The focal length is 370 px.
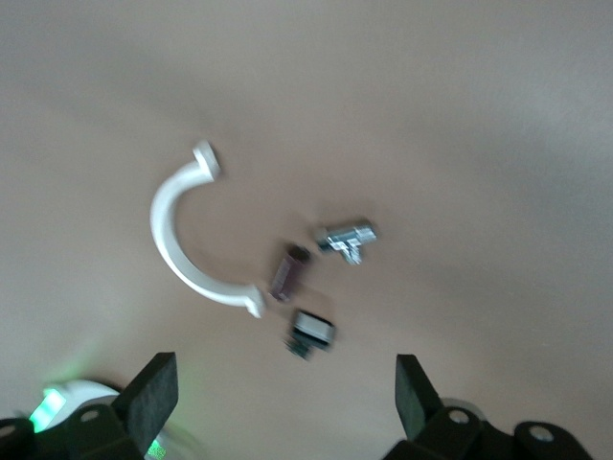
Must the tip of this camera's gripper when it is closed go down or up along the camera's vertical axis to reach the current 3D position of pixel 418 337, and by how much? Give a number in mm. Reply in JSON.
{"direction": "down", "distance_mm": 62}

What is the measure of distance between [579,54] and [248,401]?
0.556 metres

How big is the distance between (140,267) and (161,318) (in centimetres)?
8.1

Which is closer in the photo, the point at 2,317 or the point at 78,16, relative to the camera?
the point at 78,16

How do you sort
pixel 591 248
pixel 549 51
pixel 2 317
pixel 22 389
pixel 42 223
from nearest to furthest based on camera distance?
1. pixel 549 51
2. pixel 591 248
3. pixel 42 223
4. pixel 2 317
5. pixel 22 389

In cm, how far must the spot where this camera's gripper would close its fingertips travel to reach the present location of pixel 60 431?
8.6

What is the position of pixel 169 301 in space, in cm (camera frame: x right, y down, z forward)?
(-18.2, 8.7, 47.9)

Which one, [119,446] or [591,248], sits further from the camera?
[591,248]

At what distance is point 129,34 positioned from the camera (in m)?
0.334

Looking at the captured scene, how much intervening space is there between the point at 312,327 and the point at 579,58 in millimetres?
355

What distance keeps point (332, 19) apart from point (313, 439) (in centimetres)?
55.7

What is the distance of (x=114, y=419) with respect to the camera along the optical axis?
0.355ft

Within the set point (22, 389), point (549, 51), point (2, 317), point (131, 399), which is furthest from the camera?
point (22, 389)

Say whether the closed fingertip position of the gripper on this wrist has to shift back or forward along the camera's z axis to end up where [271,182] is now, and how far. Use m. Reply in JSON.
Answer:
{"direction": "forward", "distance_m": 0.215}

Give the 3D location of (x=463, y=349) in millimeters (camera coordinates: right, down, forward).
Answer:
(183, 138, 441)

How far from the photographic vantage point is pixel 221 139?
36.6 cm

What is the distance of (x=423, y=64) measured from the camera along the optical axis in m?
0.309

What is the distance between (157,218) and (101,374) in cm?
33.2

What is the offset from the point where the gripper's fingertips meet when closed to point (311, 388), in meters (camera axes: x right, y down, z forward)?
(0.013, 0.152, 0.350)

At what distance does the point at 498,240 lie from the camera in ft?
1.216

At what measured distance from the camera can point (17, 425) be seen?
4.10 inches

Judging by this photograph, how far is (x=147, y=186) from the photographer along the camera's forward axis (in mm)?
404

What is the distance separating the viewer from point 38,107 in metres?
0.380

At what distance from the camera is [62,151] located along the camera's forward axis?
400mm

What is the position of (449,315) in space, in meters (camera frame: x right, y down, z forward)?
(0.160, 0.093, 0.422)

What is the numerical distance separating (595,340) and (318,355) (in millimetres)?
316

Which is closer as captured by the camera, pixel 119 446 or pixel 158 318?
pixel 119 446
